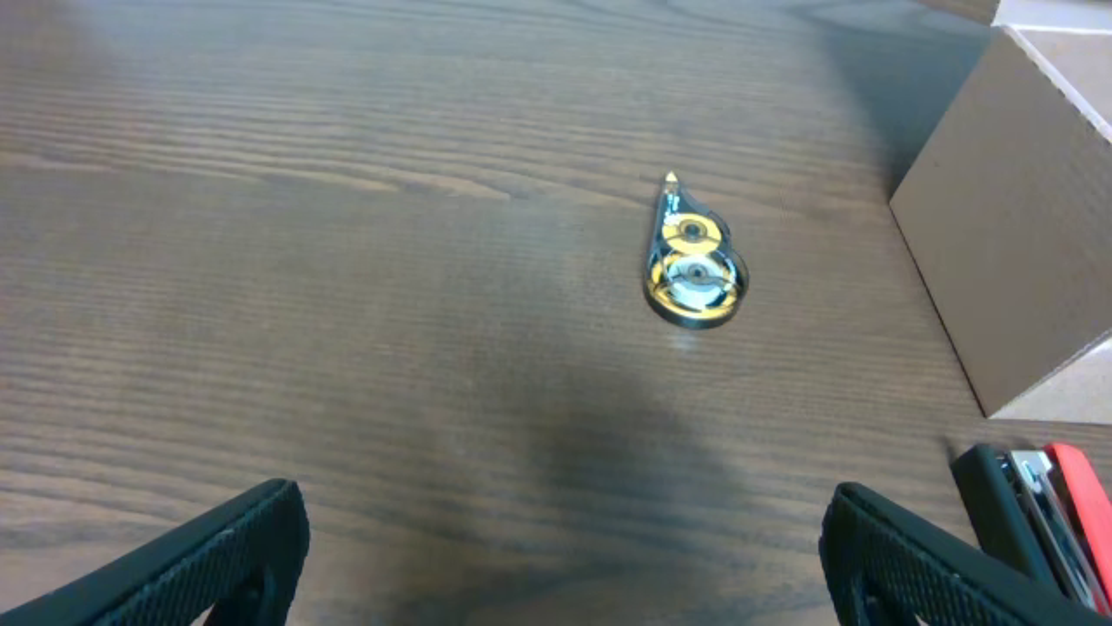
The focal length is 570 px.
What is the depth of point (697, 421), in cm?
22.7
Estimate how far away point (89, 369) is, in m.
0.233
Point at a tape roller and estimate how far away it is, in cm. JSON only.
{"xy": [697, 275], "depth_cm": 25.8}
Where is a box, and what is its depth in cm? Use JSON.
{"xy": [1001, 200], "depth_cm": 22.6}
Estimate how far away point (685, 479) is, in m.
0.213
